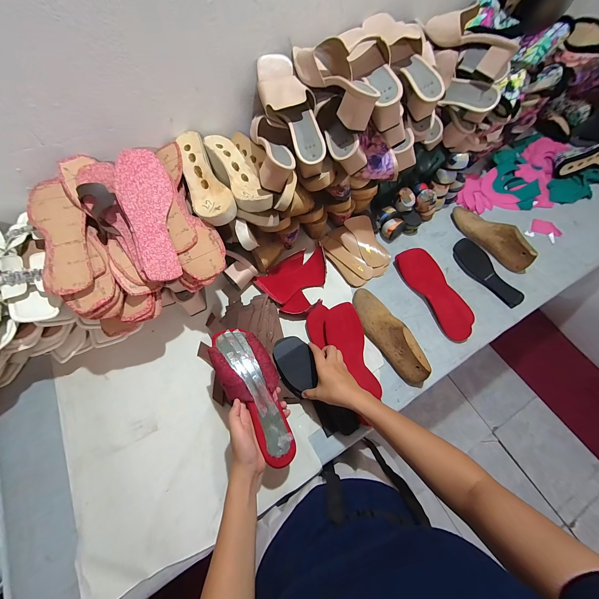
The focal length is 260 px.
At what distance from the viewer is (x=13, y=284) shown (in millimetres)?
425

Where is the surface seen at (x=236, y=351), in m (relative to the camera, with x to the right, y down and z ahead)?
(-0.112, 0.092, 0.452)

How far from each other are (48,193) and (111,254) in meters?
0.174

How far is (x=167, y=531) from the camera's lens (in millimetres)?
433

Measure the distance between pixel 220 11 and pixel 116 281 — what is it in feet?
1.619

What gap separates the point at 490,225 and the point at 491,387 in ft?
3.362

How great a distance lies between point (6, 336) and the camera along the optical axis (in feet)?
1.425

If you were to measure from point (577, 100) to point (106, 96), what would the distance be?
1.430 m

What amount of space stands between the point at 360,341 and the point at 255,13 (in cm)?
64.9

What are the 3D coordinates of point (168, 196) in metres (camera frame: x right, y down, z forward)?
(-0.251, -0.197, 0.490)

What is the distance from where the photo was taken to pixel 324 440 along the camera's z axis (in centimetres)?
49.9

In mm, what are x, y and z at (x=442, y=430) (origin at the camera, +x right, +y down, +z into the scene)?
(723, 663, 1296)

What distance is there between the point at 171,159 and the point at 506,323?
858 mm

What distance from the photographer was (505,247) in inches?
26.62

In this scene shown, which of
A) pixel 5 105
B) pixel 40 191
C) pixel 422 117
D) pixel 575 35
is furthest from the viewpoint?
pixel 575 35

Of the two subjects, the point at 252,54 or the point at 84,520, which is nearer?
the point at 84,520

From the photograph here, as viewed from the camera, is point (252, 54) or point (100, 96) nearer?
point (100, 96)

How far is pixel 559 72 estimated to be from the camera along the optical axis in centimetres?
76.3

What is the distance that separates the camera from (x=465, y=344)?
1.953 ft

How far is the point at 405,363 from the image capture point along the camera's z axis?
0.538m

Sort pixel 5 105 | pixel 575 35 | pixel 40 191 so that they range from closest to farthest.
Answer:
pixel 5 105 → pixel 40 191 → pixel 575 35

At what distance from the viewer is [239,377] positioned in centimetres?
43.0
